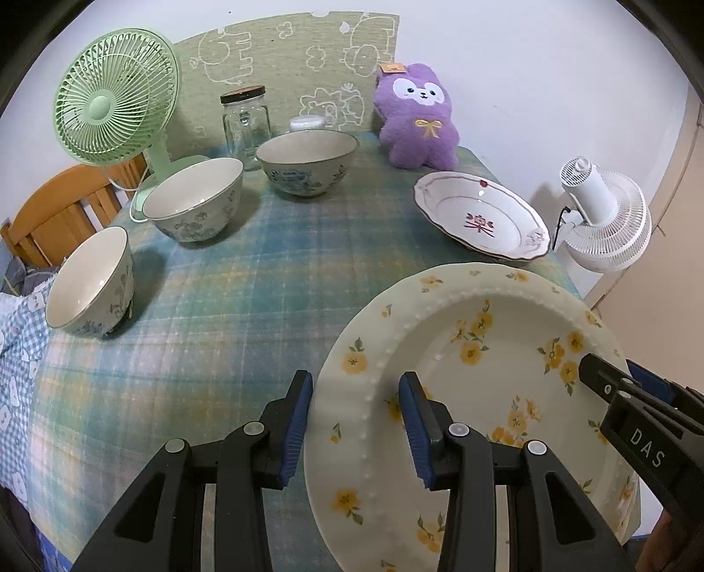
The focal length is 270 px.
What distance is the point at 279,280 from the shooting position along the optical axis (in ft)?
0.797

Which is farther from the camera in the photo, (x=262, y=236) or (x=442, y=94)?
(x=442, y=94)

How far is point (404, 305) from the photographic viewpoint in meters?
0.137

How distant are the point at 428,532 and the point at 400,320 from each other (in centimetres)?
10.8

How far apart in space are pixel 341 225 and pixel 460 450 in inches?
10.46

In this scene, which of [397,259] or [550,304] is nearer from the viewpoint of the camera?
[550,304]

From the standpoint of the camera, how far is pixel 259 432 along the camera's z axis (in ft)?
0.242

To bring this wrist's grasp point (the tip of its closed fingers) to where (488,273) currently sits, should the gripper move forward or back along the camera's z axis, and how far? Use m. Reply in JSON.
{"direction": "forward", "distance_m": 0.021}

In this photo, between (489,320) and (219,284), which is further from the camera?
(219,284)

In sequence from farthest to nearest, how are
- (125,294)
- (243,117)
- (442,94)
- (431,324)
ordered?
(442,94), (243,117), (125,294), (431,324)

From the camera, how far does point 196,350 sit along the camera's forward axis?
19.8 centimetres

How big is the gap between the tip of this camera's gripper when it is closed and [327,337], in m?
0.083

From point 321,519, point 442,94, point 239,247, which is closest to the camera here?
point 321,519

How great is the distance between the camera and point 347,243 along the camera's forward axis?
274 mm

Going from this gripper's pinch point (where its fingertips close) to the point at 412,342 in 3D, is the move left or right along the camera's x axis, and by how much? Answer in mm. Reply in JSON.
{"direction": "right", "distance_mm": 28}

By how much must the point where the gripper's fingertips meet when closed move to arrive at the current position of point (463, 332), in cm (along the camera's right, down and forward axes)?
(6.2, -2.0, 1.5)

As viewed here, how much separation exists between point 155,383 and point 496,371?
0.840 ft

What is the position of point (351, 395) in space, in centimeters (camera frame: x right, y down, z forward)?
(-0.1, 3.8, 11.0)

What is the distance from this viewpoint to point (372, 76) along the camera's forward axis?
0.370 meters

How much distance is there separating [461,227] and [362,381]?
247 millimetres

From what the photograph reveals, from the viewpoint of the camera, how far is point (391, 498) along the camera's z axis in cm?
9.5

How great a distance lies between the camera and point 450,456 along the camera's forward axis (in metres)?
0.069

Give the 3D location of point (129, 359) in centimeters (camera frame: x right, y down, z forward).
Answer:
(-21.4, 5.0, 18.6)

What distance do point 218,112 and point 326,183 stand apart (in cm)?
36.0

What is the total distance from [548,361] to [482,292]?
6.7 centimetres

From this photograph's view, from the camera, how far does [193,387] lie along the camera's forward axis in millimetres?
179

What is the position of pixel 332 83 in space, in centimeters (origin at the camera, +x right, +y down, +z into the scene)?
(-4.2, -41.7, 37.8)
